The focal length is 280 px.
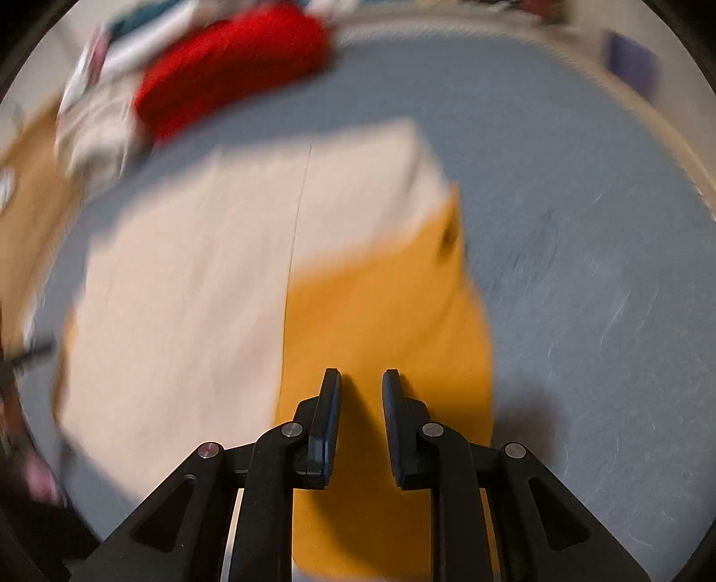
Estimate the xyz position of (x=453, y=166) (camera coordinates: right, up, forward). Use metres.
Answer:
(0.103, 0.148, 0.259)

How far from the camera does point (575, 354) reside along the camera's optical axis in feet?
0.501

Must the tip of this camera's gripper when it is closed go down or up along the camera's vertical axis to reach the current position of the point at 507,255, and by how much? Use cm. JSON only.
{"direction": "up", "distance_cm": 7.6}

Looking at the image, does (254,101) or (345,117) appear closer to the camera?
(345,117)

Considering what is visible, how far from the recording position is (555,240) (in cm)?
19.5

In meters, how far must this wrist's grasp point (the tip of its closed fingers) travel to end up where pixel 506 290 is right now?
0.134

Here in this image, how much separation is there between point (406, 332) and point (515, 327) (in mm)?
85

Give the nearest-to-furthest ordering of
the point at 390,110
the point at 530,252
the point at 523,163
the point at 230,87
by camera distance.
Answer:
the point at 530,252 → the point at 523,163 → the point at 390,110 → the point at 230,87

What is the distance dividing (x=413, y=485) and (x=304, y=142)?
0.412 metres

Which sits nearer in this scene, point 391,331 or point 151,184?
point 391,331

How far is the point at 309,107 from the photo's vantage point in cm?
41.1

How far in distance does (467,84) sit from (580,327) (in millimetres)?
465

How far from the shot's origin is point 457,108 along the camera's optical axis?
317 mm

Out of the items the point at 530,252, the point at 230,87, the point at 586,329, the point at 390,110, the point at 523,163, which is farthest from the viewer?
the point at 230,87

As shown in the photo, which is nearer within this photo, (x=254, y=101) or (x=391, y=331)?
(x=391, y=331)

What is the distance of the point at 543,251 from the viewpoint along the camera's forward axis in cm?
19.4

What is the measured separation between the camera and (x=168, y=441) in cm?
17.5

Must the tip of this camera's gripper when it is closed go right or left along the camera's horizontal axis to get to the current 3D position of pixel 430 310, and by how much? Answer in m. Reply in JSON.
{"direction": "right", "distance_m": 0.043}

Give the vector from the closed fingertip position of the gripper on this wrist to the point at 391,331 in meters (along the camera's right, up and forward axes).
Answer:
(0.019, 0.020, 0.035)

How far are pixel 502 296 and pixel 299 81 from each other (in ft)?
2.181

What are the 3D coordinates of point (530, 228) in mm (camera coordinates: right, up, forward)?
(153, 67, 206)

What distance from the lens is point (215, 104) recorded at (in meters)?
0.504

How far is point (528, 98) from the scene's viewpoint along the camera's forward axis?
31.1cm

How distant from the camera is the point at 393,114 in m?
0.335

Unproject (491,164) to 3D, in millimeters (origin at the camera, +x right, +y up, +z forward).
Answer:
(146, 154, 251)

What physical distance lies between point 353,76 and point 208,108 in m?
0.387
